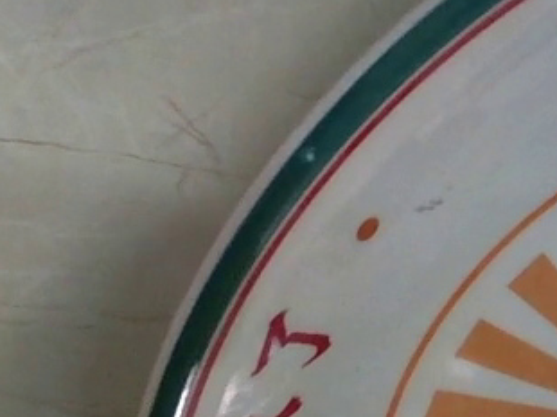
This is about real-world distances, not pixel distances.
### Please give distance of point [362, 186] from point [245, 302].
2 centimetres

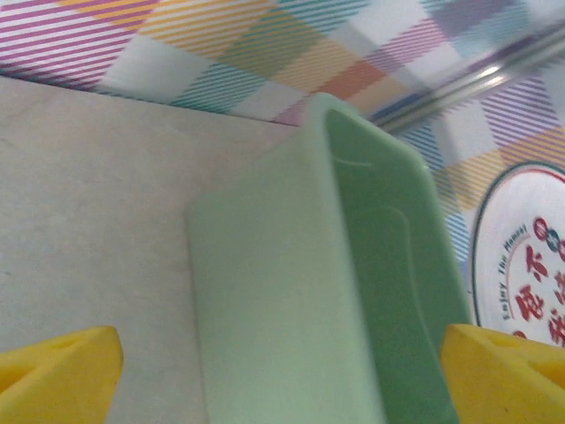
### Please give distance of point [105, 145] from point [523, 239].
35 centimetres

